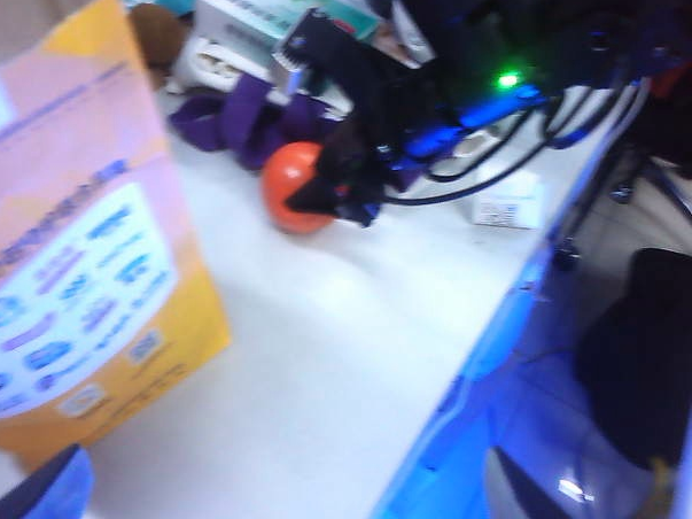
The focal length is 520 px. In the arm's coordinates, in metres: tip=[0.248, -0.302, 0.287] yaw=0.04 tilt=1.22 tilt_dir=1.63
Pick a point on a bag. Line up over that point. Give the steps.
Bag: at (68, 256)
Spot straight below the gripper: below the picture
Offset right in the picture ≈ -0.105 m
Offset up in the picture ≈ 0.105 m
Picture right, in the arm's axes = (cos(yaw), sin(yaw)) = (cos(0.04), sin(0.04)) = (0.999, 0.040)
Picture up, in the arm's axes = (-sin(yaw), cos(yaw)) = (-0.040, 0.999)
Move = offset right × picture right + offset up × picture up = -0.105 × (0.999, 0.040) + 0.105 × (-0.040, 0.999) = (-0.109, 0.101) m
Target = tip + move = (0.248, -0.302) + (-0.109, 0.101) = (0.139, -0.201) m
Length of the move = √((-0.109)² + 0.101²) = 0.149 m
Lined up before the move (within 0.02 m)? 0.149 ≥ 0.02, so no
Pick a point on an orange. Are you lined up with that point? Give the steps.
Orange: at (296, 186)
Spot straight below the gripper: below the picture
Offset right in the picture ≈ -0.030 m
Offset up in the picture ≈ 0.276 m
Picture right, in the arm's axes = (cos(yaw), sin(yaw)) = (cos(0.04), sin(0.04)) = (0.999, 0.040)
Picture up, in the arm's axes = (-sin(yaw), cos(yaw)) = (-0.040, 0.999)
Move = offset right × picture right + offset up × picture up = -0.030 × (0.999, 0.040) + 0.276 × (-0.040, 0.999) = (-0.041, 0.275) m
Target = tip + move = (0.248, -0.302) + (-0.041, 0.275) = (0.207, -0.027) m
Length of the move = √((-0.041)² + 0.275²) = 0.278 m
Lined up (within 0.02 m)? 0.278 ≥ 0.02, so no
